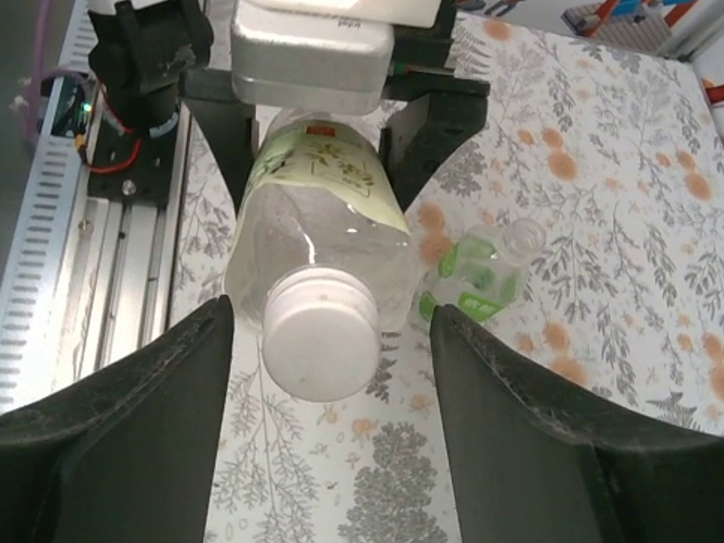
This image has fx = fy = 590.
<question>In terms of distance to the camera, which is greater: the bottle seen at (308, 183) or pixel (602, 14)?</question>
<answer>pixel (602, 14)</answer>
<question>In terms of distance to the camera, which is greater: pixel (145, 410) or pixel (437, 234)?</question>
<answer>pixel (437, 234)</answer>
<question>In terms of distance to the camera, which is greater: pixel (492, 492) or pixel (81, 108)?</question>
<answer>pixel (81, 108)</answer>
<question>In terms of distance to the camera, which is greater: pixel (401, 488) or pixel (630, 394)?</question>
<answer>pixel (630, 394)</answer>
<question>Kindly provide the distance between the bottle seen at (308, 183) and pixel (401, 488).</question>
<answer>~38.0 cm</answer>
<question>Between pixel (492, 492) and pixel (630, 394), how far is it?</question>
<answer>~57.1 cm</answer>
<question>How far is pixel (145, 410) away from pixel (602, 14)?</question>
<answer>~96.7 cm</answer>
